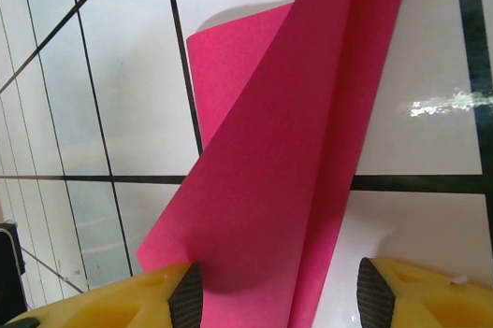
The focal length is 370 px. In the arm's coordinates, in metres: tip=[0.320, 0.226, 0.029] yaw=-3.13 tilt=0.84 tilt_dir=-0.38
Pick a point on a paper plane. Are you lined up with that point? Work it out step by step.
Paper plane: pixel (282, 195)
Spot straight below the gripper: (303, 266)
Gap right in the image ~ -0.002 m
Gap up in the image ~ 0.021 m
Image right, in the arm's axes = (cos(yaw), sin(yaw)) = (cos(-3.13), sin(-3.13)) = (-1.000, -0.012)
Image up, in the arm's axes = (-sin(yaw), cos(yaw)) = (0.012, -1.000)
Move = gap right * image right + gap up * image up = -0.002 * (-1.000, -0.012) + 0.021 * (0.012, -1.000) = (0.002, -0.021) m
Goal = tip + move = (0.320, 0.226) + (0.002, -0.021) = (0.322, 0.205) m
Length of the move = sqrt(0.002**2 + (-0.021)**2) = 0.021 m
Lined up (within 0.02 m)? 0.021 >= 0.02, so no
